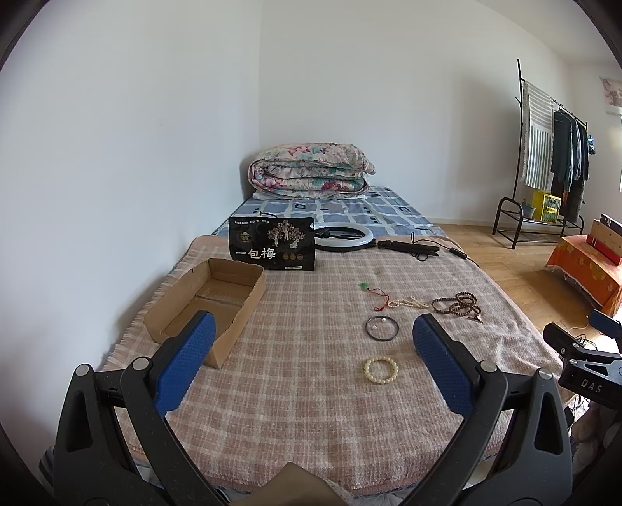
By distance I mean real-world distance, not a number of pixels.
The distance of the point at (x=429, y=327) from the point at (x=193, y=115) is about 92cm.
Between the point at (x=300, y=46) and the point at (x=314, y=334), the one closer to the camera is the point at (x=314, y=334).
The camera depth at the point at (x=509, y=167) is 171cm.
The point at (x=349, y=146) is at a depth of 134cm.
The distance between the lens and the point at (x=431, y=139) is 169cm.
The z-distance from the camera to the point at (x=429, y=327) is 9cm.
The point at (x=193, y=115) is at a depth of 70cm.
